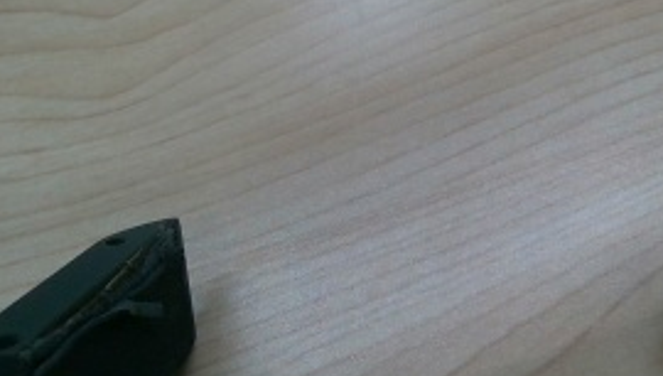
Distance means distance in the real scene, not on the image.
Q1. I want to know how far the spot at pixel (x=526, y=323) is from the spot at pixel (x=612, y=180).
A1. Around 3.6 cm.

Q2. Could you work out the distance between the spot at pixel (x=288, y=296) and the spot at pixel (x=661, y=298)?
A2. Around 6.9 cm.

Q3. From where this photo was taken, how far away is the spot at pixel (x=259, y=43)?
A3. Around 13.0 cm.

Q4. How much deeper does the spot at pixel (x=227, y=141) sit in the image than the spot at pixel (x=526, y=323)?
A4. Around 2.6 cm.

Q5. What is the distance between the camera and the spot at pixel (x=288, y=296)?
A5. Around 9.9 cm.

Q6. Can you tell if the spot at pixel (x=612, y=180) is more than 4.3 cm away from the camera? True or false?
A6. True.

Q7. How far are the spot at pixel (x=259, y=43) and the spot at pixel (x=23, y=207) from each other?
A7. Around 6.1 cm.

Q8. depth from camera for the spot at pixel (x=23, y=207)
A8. Around 11.5 cm.

